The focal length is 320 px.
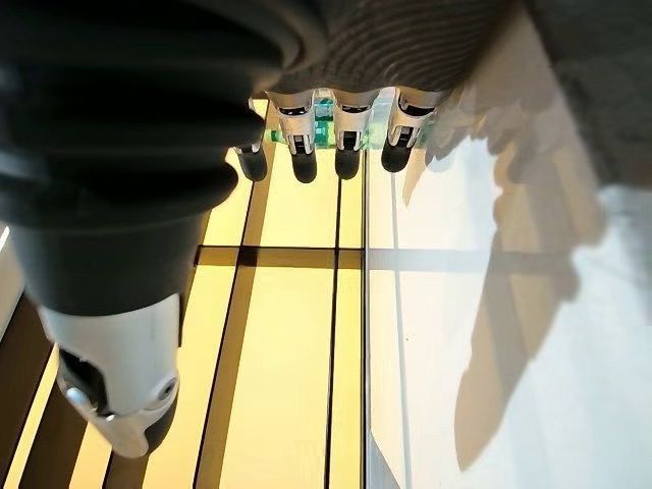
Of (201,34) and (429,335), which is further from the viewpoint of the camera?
(429,335)

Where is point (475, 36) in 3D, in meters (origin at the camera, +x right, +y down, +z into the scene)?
(0.037, -0.051, 0.073)

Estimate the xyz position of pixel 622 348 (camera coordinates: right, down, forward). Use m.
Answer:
(0.041, 0.012, 0.042)

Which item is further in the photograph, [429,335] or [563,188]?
[429,335]

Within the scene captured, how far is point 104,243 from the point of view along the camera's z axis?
53 millimetres

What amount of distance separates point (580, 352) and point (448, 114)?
0.254 feet

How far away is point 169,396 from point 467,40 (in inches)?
4.28

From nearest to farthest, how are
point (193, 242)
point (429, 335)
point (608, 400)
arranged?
point (608, 400)
point (193, 242)
point (429, 335)

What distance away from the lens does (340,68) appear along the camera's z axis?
82mm

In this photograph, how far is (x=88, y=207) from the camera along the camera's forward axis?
49 millimetres

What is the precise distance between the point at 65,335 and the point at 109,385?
15 millimetres

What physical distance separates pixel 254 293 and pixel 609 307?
68.1 cm

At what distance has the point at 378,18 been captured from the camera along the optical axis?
0.223 ft

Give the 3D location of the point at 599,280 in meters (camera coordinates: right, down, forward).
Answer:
(0.039, 0.003, 0.044)

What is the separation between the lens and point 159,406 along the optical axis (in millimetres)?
76

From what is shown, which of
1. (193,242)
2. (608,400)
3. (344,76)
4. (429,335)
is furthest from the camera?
(429,335)

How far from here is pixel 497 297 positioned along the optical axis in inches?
2.80

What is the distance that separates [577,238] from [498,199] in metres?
0.026

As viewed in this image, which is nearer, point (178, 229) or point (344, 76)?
point (178, 229)

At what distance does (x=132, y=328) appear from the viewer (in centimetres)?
6.4

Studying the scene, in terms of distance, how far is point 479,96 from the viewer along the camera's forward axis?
0.079 m

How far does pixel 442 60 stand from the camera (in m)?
0.081

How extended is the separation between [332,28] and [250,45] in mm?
27
